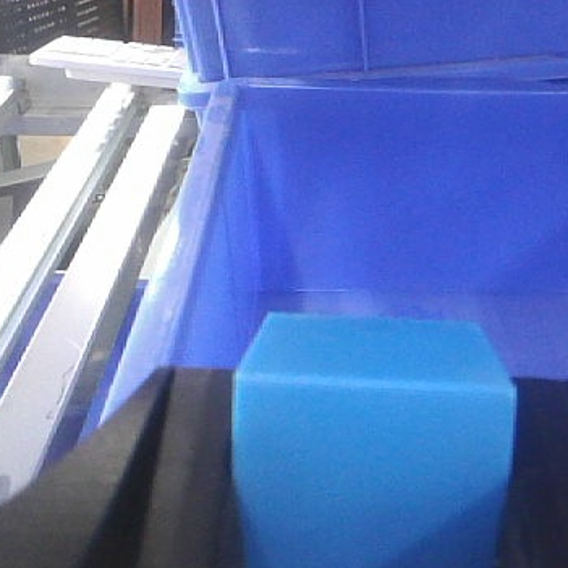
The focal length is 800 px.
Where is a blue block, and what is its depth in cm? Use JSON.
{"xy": [376, 423], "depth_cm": 9.6}
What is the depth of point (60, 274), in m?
0.694
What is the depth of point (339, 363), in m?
0.099
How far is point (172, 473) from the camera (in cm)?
9.4
